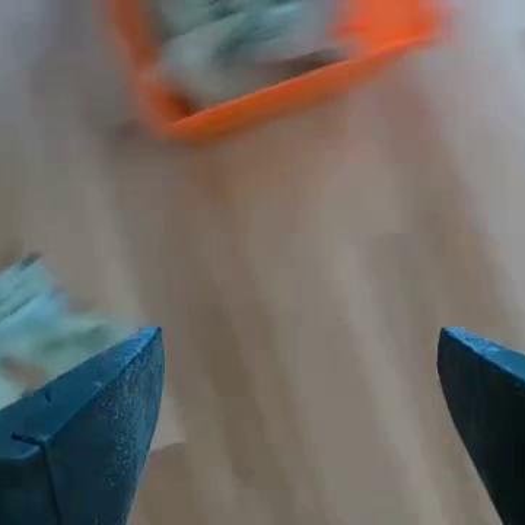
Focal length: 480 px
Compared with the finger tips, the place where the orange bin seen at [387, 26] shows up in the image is higher.
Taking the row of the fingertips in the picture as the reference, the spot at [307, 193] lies above it.
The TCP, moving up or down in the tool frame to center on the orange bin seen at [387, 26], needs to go 7.9 centimeters up.
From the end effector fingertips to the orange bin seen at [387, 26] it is 15.1 centimeters.
